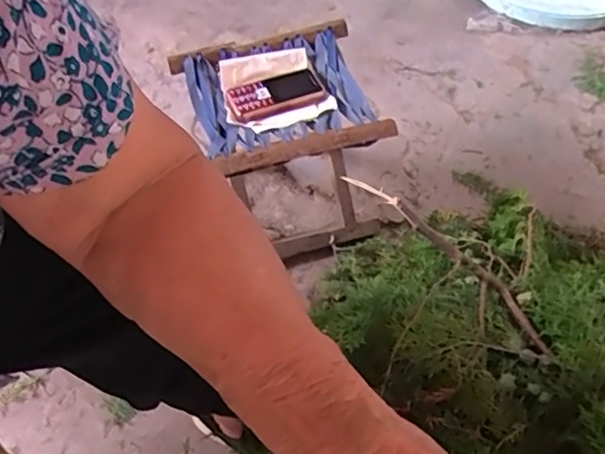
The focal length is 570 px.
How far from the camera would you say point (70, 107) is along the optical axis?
252 millimetres

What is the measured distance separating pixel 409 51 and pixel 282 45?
1.385 feet

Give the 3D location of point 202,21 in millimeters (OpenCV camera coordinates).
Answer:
(-205, -424, 1165)

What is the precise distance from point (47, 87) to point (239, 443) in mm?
505

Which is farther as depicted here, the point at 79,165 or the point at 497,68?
the point at 497,68

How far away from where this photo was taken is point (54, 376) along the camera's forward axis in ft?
2.443

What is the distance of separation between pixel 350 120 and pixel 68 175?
19.06 inches

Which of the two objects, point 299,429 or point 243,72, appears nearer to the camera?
point 299,429

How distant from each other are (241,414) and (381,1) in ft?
3.731

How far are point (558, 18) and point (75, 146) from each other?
44.86 inches

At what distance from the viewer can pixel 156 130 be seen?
299mm

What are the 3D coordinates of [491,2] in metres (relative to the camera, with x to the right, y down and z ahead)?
(0.392, -0.465, 1.170)

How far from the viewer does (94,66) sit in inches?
10.00

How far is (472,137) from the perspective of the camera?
99.7cm

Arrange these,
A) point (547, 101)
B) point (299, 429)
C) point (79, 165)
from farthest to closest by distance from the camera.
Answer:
1. point (547, 101)
2. point (79, 165)
3. point (299, 429)

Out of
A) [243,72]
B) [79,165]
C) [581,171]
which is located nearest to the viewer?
[79,165]

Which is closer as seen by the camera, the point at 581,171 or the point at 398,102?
the point at 581,171

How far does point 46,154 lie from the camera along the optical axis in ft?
0.853

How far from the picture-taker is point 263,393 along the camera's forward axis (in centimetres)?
25.0

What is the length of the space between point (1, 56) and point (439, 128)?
0.877 metres

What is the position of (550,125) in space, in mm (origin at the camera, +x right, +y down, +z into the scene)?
(446, -183, 1019)

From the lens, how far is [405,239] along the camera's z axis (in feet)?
2.891

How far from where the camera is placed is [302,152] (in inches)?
26.91
